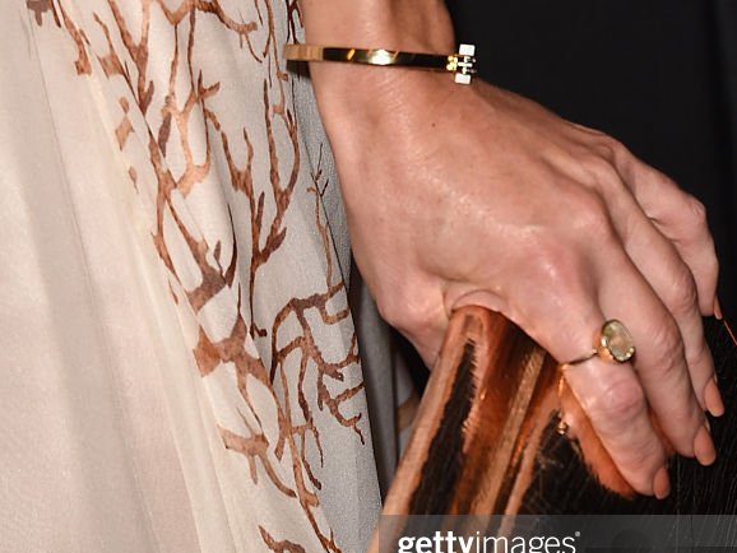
Query: Camera-to-gold bangle bracelet @ <392, 59> range, in cm? Don't use digits.
Result: Seventy centimetres.
Query: What's the camera depth reading for point <441, 119>, in cm? Don't use digits.
Result: Sixty-nine centimetres.
Query: distance from camera to point <666, 463>, in cm? Don't use digits.
Result: Sixty-nine centimetres.
Query: How far does the camera sit from point <462, 242>, in cm? Don't use digits.
Result: Sixty-eight centimetres.
Query: What's the camera's distance to point <200, 305>, in cm? Don't use digits.
Result: Sixty-eight centimetres.
